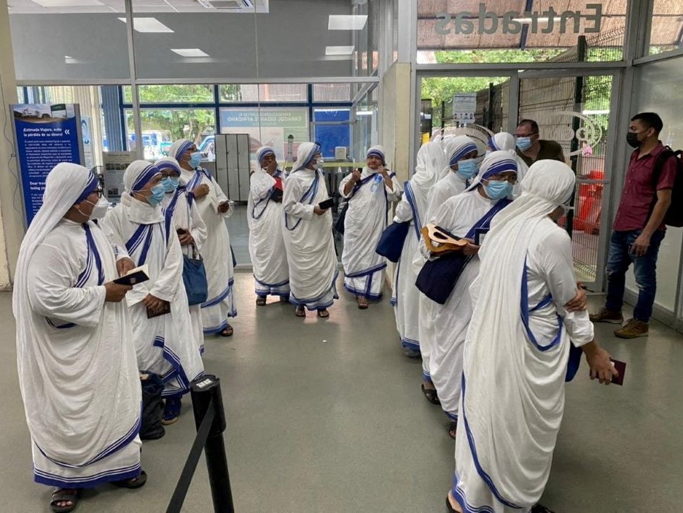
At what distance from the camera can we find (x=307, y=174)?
5.17 meters

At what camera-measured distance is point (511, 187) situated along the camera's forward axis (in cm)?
279

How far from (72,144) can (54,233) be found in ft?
14.7

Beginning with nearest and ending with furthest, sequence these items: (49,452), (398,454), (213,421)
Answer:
(213,421) < (49,452) < (398,454)

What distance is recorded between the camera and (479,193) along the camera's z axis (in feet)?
9.43

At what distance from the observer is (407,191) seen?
12.9 ft

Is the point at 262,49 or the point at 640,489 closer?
the point at 640,489

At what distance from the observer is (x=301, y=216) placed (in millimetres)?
5146

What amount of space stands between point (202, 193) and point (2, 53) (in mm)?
3458

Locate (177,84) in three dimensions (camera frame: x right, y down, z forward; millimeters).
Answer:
(-2007, -2104, 6734)

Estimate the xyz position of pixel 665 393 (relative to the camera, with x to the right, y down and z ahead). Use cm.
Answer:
(212, 90, 362)

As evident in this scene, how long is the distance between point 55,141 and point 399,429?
5.09 metres

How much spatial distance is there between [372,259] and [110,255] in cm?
338

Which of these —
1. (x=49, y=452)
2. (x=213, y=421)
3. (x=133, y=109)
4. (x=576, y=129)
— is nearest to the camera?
(x=213, y=421)

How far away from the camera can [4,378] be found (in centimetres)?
392

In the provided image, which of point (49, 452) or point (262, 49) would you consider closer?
point (49, 452)

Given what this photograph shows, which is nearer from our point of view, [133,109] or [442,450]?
[442,450]

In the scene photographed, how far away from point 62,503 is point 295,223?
10.6 feet

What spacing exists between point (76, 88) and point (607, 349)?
6441 mm

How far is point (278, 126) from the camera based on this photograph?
278 inches

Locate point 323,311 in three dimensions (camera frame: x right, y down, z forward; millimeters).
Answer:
(-177, 530, 5343)

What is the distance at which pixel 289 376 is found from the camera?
392cm

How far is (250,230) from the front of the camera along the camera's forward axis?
5666 mm
